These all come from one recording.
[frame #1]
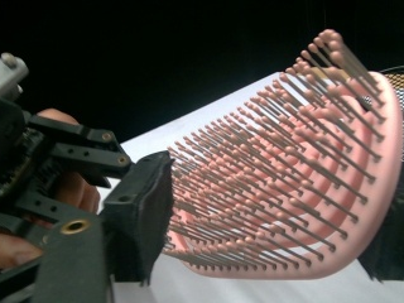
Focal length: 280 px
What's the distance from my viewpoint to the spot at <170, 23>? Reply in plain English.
107.5 cm, roughly.

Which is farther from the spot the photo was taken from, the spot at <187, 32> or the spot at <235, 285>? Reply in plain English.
The spot at <187, 32>, it's more distant.

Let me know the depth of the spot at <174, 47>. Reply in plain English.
It's roughly 111.1 cm from the lens.

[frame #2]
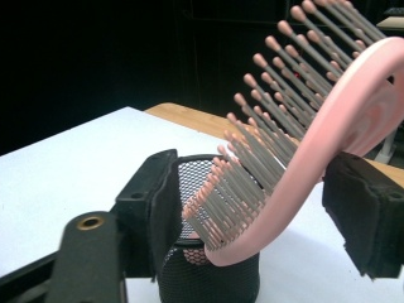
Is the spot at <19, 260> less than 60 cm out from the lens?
Yes.

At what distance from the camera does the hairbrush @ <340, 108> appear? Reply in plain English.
Somewhere near 6.8 cm.

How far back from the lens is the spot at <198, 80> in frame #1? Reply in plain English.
120.4 cm or so.

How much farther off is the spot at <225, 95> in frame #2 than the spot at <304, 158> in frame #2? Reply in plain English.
Close to 146.4 cm.

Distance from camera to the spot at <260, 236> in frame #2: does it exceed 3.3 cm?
Yes.

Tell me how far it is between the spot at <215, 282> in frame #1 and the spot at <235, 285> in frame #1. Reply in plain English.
It's about 1.6 cm.

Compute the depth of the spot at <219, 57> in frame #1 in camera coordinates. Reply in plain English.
I'd estimate 121.8 cm.

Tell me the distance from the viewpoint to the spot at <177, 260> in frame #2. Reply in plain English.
16.6 cm, roughly.

